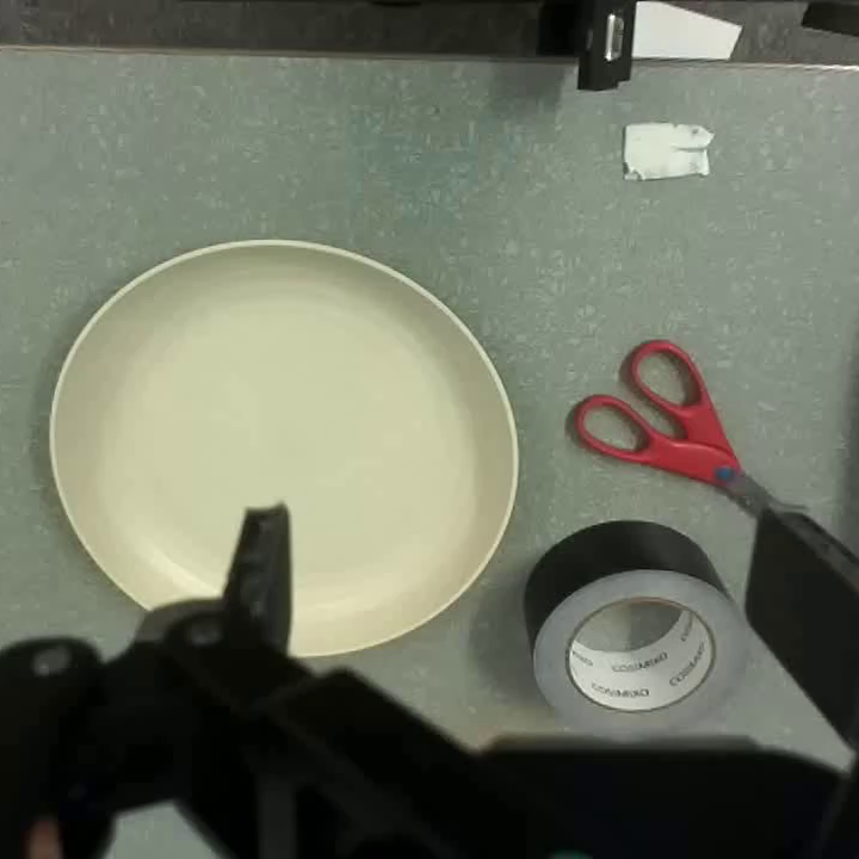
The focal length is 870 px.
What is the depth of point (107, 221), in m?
0.45
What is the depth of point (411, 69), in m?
0.41
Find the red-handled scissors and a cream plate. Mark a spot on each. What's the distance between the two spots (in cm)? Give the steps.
Red-handled scissors: pixel (691, 451), depth ≈ 48.1 cm
Cream plate: pixel (285, 419), depth ≈ 49.5 cm
Difference in the image plane ≈ 22.5 cm
Depth difference = 49.5 − 48.1 = 1.4 cm
Straight-line distance = √(difference in the image plane² + depth difference²) = √(22.5² + 1.4²) = 22.5 cm
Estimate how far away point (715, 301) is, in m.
0.45
